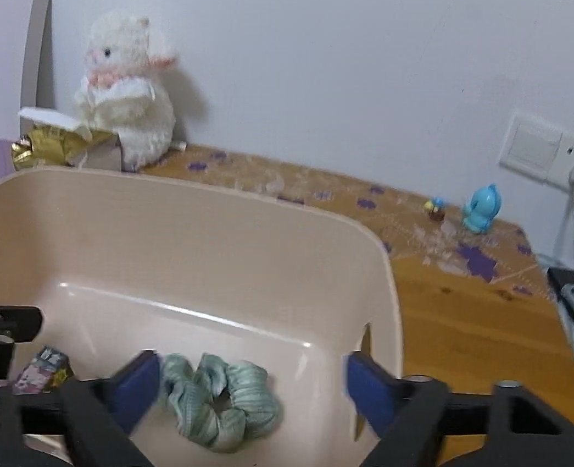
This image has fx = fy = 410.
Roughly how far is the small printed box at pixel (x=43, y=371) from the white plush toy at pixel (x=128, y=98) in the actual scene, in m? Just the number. 0.388
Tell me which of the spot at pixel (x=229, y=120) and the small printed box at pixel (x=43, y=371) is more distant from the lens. spot at pixel (x=229, y=120)
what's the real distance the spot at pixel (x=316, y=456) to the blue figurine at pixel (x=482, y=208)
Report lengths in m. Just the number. 0.429
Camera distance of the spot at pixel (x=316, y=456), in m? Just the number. 0.238
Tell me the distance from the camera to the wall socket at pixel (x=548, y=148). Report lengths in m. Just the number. 0.530
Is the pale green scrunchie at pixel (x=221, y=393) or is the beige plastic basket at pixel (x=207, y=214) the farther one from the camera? beige plastic basket
